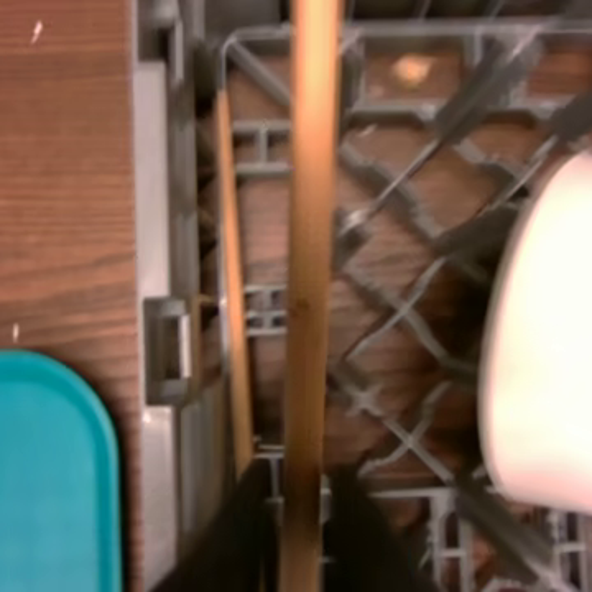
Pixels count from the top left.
what's the in-plane offset to the wooden chopstick located at 309,247 from the tool tip's line
No need to be exact.
Answer:
Right: 0 centimetres, up: 4 centimetres.
what depth is the wooden chopstick located at 309,247 at
No need to be exact.
Answer:
9 centimetres.
